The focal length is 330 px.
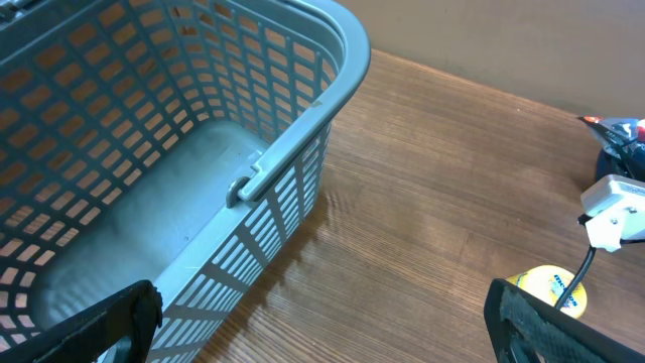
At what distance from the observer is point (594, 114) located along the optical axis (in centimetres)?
56.0

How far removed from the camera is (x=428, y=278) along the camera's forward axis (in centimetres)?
43.8

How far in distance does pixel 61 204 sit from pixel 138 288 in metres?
0.409

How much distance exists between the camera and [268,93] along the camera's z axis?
0.395 meters

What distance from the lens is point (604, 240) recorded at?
1.043ft

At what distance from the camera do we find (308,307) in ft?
1.397

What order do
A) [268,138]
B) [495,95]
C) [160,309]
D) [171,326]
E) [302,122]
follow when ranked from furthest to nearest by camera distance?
[495,95] → [268,138] → [171,326] → [302,122] → [160,309]

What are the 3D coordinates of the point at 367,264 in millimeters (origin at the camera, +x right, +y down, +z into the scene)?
(61, 113, 449)

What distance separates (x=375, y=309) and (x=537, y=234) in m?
0.257

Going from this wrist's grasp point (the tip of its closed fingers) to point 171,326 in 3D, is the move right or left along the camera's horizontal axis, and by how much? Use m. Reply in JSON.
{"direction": "left", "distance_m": 0.111}

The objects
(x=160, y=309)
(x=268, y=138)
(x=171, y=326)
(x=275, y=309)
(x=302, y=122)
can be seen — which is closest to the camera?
(x=160, y=309)

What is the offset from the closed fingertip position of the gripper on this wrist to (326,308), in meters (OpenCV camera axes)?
(0.005, 0.130, 0.329)

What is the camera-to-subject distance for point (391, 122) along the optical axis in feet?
1.828

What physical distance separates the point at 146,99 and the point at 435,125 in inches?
17.26

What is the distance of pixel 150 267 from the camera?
42.7 centimetres

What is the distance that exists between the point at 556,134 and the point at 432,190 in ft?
0.790

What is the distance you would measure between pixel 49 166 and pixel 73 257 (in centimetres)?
13.8

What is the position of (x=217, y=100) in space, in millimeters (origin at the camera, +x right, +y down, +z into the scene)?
(-156, -121, 482)

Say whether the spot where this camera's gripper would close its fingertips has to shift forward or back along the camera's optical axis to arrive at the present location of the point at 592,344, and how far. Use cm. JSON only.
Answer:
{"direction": "back", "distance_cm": 3.5}

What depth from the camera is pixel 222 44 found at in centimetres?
37.9

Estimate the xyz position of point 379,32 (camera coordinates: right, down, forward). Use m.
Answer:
(0.106, -0.282, 0.614)

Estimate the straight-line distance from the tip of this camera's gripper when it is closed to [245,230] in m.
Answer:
0.173

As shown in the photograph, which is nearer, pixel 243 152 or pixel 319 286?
pixel 319 286

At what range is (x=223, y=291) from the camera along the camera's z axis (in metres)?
0.305

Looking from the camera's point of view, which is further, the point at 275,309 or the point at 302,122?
the point at 275,309

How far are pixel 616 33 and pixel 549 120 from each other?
0.471ft

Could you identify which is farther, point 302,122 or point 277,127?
point 277,127
